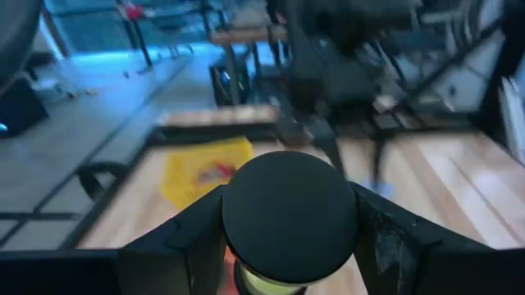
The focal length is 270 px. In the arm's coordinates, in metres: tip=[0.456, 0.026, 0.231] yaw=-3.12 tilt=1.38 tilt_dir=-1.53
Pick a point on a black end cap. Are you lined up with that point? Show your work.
Black end cap: pixel (247, 216)
Spot straight below the gripper: (288, 196)
Offset right in the picture ≈ -0.014 m
Offset up in the picture ≈ -0.022 m
Picture right, in the arm's axes = (cos(yaw), sin(yaw)) = (cos(-3.12), sin(-3.12)) = (-1.000, -0.022)
Picture up, in the arm's axes = (-sin(yaw), cos(yaw)) = (0.022, -1.000)
Move = offset right × picture right + offset up × picture up = -0.014 × (-1.000, -0.022) + (-0.022) × (0.022, -1.000) = (0.014, 0.022) m
Goal = tip + move = (0.456, 0.026) + (0.014, 0.022) = (0.470, 0.048) m
Length of the move = √(0.014² + 0.022²) = 0.026 m
Lined up (within 0.02 m)? 0.026 ≥ 0.02, so no
